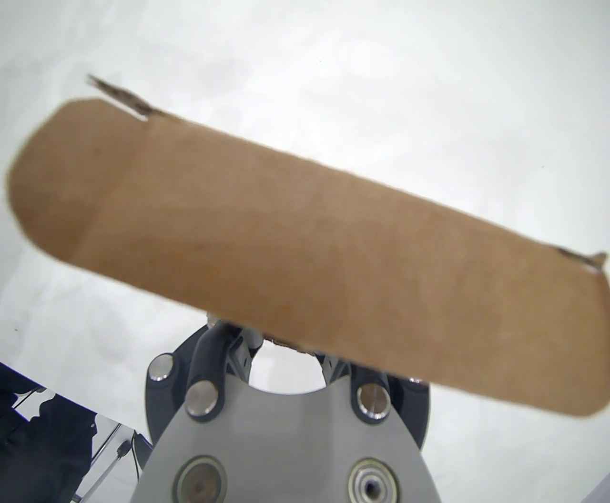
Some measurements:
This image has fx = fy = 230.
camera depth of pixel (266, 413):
5.6 centimeters.
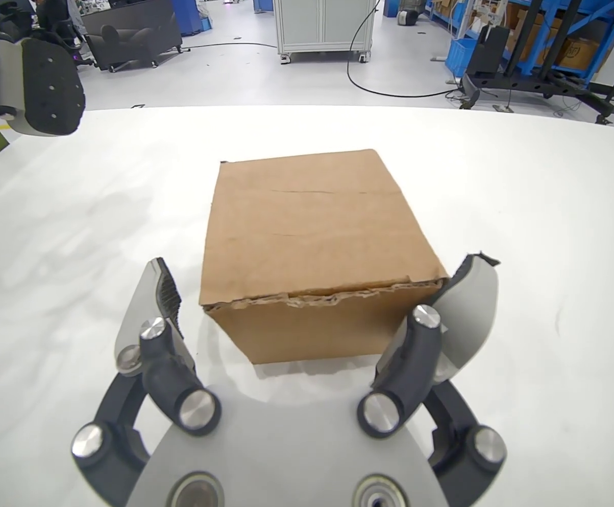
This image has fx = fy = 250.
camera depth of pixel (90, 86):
242.6 centimeters.
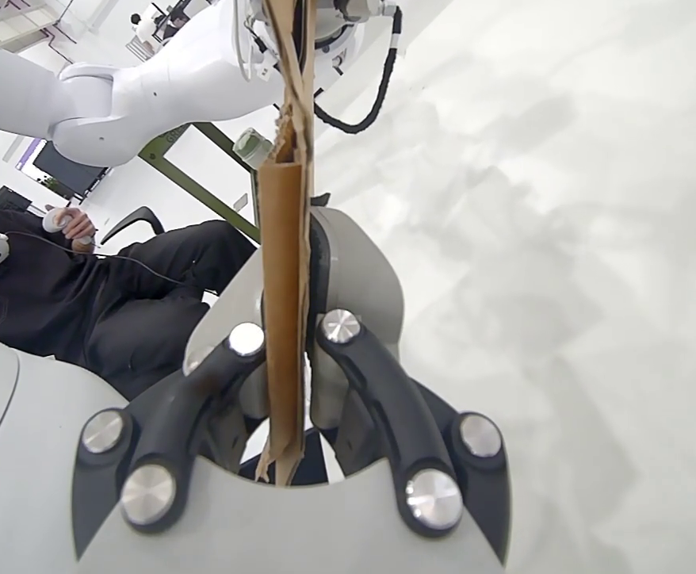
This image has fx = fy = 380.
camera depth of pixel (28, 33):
449.6 centimeters.
